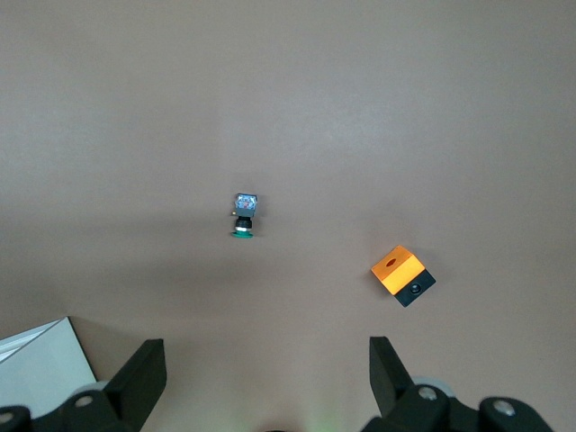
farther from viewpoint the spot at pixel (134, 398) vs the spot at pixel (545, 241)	The spot at pixel (545, 241)
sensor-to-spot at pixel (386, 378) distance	121 mm
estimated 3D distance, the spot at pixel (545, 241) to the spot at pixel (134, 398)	759 mm
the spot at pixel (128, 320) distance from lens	668 mm
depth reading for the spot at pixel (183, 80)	599 mm
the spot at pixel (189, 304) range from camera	665 mm
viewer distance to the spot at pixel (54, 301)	659 mm
